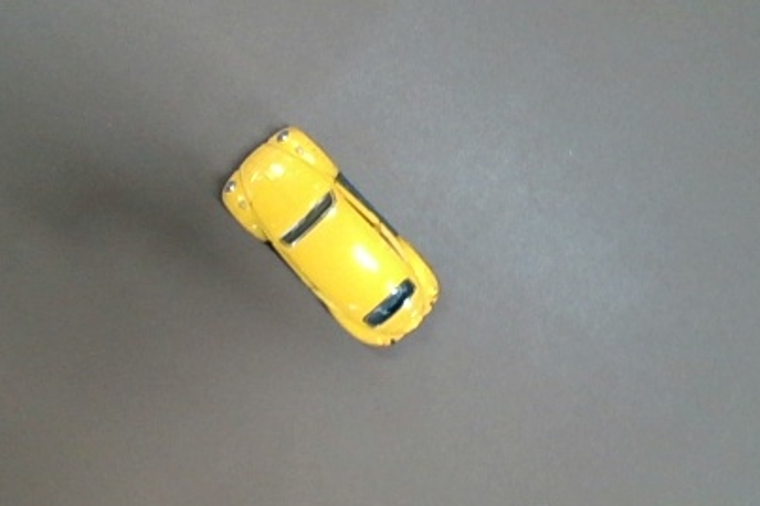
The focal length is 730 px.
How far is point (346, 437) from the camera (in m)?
0.345
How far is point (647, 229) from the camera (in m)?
0.339
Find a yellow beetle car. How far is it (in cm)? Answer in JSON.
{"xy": [285, 195], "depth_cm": 30.2}
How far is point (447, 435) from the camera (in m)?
0.347
